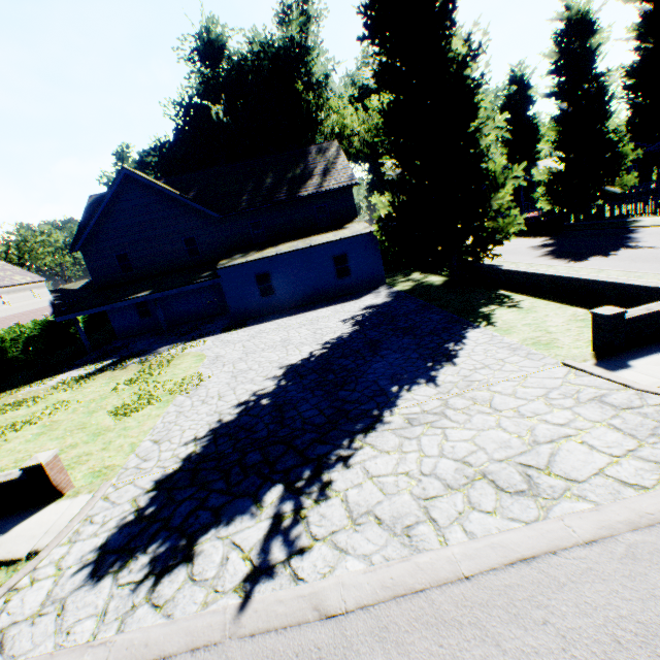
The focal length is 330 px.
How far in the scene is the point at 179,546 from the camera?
4.79 meters

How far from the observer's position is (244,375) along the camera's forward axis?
1112 centimetres

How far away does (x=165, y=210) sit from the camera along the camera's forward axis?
23.7 metres

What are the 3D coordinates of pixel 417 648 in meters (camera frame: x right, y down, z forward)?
(0.81, 2.95, 3.06)

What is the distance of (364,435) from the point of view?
635cm

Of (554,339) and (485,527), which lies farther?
(554,339)

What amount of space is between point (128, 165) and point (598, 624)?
80.3 metres

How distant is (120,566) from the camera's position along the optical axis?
15.4 ft

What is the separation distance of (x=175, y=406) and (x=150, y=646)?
6.97 metres

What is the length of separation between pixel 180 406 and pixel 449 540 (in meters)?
8.33

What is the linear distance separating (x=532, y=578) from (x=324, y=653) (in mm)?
2220

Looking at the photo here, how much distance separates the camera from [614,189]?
25594mm

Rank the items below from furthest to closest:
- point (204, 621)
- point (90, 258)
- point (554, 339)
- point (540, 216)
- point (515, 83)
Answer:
point (515, 83)
point (540, 216)
point (90, 258)
point (554, 339)
point (204, 621)

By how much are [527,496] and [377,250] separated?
18.2 m

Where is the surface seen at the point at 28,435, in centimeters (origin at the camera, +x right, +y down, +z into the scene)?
(-957, 335, 1047)

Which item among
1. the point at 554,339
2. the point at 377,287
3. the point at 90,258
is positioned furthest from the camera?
the point at 90,258

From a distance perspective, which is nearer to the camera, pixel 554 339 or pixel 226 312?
pixel 554 339

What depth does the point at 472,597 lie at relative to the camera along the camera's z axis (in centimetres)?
335

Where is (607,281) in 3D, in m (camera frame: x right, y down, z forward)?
(7.94, -1.40, 9.43)

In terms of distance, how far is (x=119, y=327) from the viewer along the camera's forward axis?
2536cm

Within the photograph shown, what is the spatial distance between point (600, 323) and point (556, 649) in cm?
635

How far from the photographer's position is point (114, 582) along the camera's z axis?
4.47 metres

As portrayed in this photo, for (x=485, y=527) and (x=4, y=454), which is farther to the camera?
(x=4, y=454)
